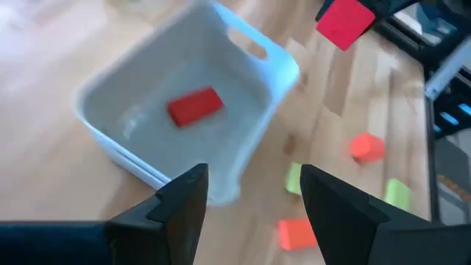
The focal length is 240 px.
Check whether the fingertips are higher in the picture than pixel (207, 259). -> yes
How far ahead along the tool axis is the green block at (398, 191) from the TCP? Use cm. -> 19.7 centimetres
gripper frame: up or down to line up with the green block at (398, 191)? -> down
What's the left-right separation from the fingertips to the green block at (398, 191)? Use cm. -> 22.1 centimetres to the right
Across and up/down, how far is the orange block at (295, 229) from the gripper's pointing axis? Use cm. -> 5.3 centimetres to the right, 13.0 centimetres down
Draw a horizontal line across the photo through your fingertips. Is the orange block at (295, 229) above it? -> no
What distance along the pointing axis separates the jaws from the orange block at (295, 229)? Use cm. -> 11.2 centimetres
